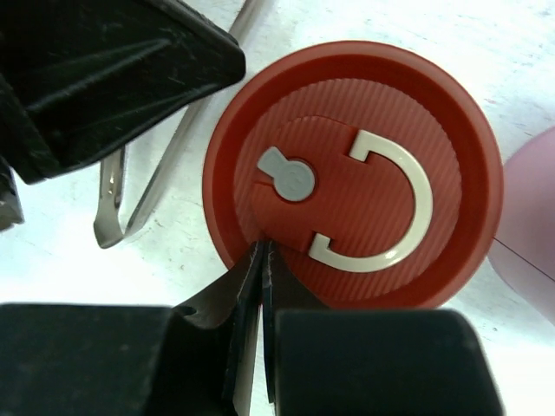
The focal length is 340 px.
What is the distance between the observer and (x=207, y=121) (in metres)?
0.20

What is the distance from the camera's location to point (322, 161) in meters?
0.13

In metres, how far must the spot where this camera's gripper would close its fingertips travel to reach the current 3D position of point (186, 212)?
0.09

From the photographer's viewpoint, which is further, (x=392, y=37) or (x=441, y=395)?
(x=392, y=37)

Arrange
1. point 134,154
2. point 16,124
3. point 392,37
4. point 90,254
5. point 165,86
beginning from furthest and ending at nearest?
point 90,254 → point 134,154 → point 392,37 → point 165,86 → point 16,124

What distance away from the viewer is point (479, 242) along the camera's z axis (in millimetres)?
122

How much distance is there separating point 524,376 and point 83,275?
0.967 feet

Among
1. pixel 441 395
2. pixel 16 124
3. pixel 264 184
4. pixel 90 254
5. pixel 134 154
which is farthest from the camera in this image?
pixel 90 254

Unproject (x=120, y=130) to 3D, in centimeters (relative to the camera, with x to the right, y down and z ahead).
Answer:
(-5.3, -2.8, 11.3)

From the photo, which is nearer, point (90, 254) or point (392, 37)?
point (392, 37)

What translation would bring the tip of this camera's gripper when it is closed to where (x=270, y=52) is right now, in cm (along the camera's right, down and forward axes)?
(0.2, -10.6, 3.9)

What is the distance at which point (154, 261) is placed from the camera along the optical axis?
233 mm

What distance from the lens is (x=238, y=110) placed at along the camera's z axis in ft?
0.44

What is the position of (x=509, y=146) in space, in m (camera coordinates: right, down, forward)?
(0.119, -0.034, 0.172)

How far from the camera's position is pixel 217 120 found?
0.20 m

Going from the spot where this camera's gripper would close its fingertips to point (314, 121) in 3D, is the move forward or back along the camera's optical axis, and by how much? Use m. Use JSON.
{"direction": "back", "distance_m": 0.018}

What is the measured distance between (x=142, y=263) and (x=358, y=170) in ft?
0.56

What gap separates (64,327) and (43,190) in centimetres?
25.5

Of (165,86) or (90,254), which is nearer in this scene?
(165,86)

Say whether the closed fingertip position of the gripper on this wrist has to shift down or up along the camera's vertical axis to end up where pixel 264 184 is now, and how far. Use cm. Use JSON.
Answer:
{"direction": "up", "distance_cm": 2.8}

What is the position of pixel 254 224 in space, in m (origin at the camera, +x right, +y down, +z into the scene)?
(-0.010, 0.005, 0.146)

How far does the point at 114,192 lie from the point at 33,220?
7.9 cm

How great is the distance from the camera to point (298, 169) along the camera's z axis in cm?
13.3

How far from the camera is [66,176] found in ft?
0.77

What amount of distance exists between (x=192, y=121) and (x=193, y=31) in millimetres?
97

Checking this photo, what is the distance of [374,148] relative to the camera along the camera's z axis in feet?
0.42

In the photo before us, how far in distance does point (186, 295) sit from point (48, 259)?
114 mm
